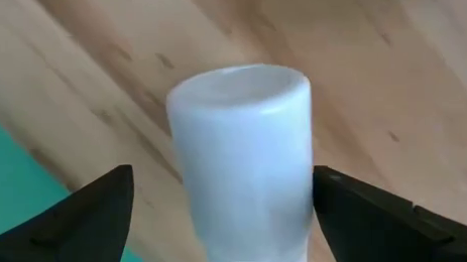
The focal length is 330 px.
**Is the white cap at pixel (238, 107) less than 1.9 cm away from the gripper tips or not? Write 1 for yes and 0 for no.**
0

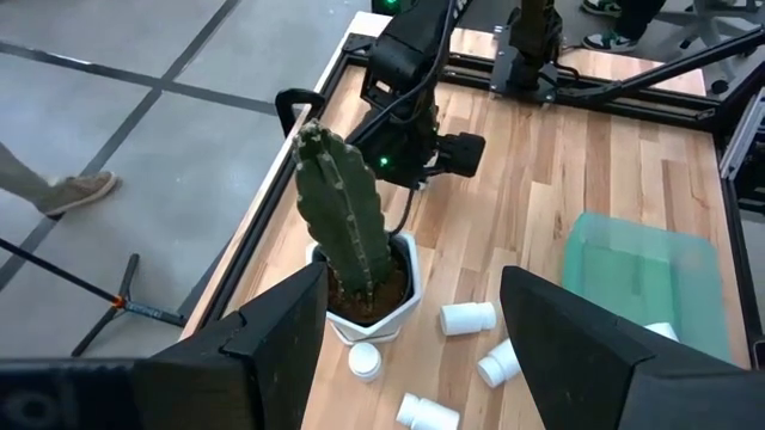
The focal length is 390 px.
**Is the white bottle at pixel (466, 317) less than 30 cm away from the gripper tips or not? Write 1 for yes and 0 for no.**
0

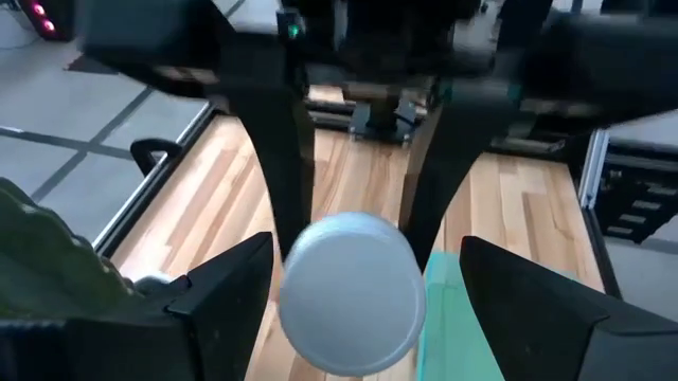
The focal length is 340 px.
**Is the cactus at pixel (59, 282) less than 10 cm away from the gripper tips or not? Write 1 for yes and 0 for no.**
0

